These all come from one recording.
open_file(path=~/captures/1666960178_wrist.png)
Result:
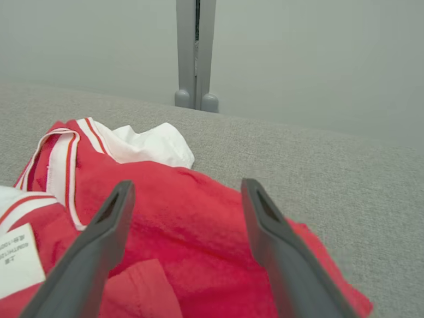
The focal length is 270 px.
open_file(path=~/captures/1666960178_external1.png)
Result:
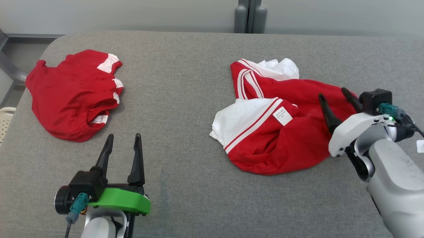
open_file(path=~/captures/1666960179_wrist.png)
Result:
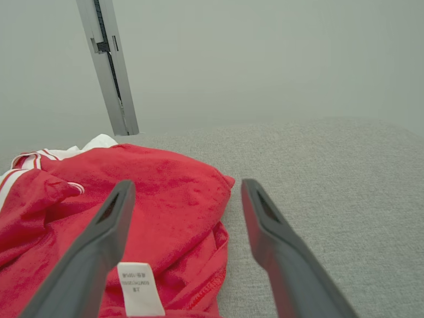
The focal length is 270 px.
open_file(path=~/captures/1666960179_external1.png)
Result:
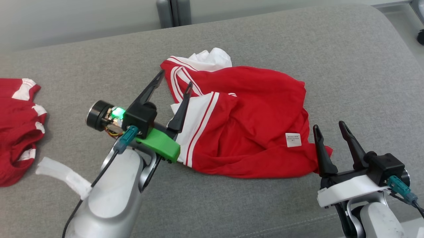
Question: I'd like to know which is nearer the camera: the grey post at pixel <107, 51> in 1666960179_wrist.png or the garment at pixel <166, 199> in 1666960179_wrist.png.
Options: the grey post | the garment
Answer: the garment

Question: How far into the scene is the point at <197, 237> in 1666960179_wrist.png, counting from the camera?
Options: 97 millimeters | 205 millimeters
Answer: 205 millimeters

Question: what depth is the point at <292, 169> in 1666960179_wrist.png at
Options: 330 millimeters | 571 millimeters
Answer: 330 millimeters

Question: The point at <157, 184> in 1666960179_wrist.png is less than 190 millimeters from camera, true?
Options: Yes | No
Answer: No

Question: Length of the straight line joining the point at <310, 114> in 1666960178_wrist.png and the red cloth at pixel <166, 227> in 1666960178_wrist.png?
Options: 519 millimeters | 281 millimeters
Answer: 519 millimeters

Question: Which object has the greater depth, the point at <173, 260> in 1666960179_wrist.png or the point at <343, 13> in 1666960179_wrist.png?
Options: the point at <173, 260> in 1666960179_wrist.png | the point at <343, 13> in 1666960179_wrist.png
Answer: the point at <343, 13> in 1666960179_wrist.png

